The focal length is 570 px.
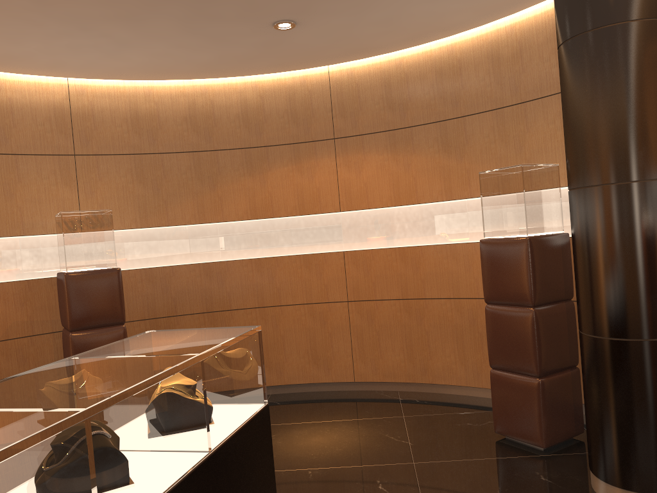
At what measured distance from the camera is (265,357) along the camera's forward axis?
5.95 meters

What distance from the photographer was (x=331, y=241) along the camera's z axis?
5.84 metres

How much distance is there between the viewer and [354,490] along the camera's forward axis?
11.8ft

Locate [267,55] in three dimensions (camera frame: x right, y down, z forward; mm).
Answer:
(-555, -1748, 5210)

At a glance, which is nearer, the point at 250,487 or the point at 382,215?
the point at 250,487

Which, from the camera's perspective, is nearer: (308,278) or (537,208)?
(537,208)

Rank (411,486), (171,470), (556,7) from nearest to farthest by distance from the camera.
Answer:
(171,470)
(556,7)
(411,486)

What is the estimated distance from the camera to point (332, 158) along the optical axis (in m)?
5.80

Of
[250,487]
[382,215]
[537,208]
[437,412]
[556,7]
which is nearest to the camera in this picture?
[250,487]

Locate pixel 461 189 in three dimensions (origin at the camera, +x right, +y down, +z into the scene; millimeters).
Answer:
(1225, -528, 5235)

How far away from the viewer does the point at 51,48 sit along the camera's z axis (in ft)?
15.0

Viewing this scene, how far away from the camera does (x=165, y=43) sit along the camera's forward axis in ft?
15.4

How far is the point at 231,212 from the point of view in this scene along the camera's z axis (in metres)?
5.91

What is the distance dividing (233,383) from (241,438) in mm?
237

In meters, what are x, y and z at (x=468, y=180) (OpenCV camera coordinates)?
(1.28, -0.60, 5.19)

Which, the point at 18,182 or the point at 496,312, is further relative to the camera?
the point at 18,182

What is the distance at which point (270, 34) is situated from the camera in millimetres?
4695

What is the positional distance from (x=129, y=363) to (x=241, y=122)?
422 centimetres

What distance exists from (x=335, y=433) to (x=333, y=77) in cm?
342

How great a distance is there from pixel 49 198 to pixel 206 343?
3.77 metres

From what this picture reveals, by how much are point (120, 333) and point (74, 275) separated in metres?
0.62

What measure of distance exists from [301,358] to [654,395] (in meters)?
3.57

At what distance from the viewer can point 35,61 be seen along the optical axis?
4.87 meters
